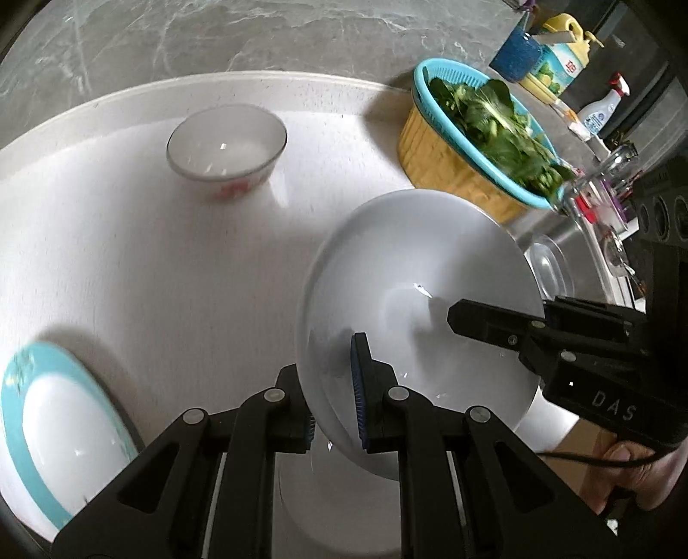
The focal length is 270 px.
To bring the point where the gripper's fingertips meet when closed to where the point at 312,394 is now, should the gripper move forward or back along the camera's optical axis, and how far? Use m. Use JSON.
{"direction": "back", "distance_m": 0.049}

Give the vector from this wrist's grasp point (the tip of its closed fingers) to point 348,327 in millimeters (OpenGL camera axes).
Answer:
(6, 11, -10)

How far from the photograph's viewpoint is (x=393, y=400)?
0.247ft

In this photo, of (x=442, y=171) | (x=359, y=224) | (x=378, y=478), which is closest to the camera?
(x=359, y=224)

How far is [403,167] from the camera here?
324 mm

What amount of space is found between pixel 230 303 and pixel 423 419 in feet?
0.606

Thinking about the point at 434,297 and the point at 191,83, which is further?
the point at 191,83

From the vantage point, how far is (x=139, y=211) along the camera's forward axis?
215mm

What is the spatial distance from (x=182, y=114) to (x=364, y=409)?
15.42 inches

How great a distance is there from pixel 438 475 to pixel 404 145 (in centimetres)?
35.2

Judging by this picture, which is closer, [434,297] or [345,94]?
[434,297]

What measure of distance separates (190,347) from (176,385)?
34 millimetres

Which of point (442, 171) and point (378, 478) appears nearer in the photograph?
point (378, 478)

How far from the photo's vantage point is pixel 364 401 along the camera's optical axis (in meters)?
0.079

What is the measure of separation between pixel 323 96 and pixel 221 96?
0.141 m

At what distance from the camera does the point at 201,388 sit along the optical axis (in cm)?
18.1

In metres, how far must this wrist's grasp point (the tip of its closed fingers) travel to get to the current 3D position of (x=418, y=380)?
0.053

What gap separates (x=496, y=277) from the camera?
137mm

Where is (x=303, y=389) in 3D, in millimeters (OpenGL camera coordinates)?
(-11, -34, -82)

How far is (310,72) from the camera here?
0.278 m

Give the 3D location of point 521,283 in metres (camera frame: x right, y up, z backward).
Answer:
(0.106, 0.000, -0.128)

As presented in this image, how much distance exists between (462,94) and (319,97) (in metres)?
0.194

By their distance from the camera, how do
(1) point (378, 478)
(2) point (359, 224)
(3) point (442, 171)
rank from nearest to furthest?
(2) point (359, 224) < (1) point (378, 478) < (3) point (442, 171)

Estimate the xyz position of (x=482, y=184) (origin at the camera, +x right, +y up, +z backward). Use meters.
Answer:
(0.155, 0.106, -0.244)

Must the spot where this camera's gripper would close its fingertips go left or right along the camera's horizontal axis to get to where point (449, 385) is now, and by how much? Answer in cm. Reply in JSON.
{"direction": "right", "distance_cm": 6.7}

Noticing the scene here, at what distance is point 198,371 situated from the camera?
18.4 centimetres

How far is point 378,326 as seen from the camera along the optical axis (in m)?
0.146
